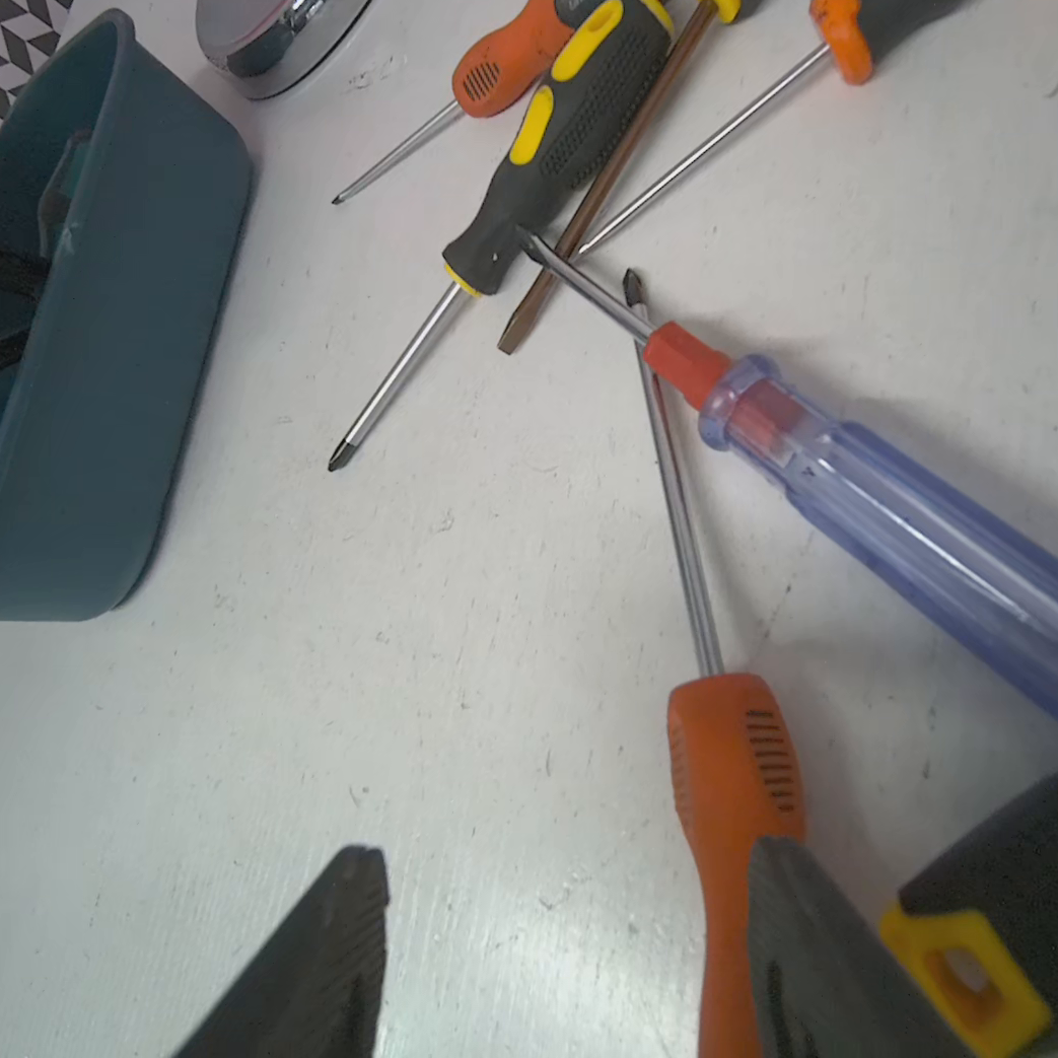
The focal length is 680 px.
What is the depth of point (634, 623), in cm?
14.9
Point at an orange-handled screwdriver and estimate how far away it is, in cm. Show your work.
Position in the image: (732, 760)
Edge pixels: (668, 707), (773, 696)
Size in the image = √((773 - 668)² + (707 - 696)²) = 106 px
Actual size ≈ 1.8 cm
Depth = focal length × actual size / size in the image = 680 × 1.8 / 106 = 11.5 cm
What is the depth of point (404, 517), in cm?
19.9
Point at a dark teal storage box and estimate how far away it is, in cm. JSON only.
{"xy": [22, 485], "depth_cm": 21.9}
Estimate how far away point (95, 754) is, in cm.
26.6
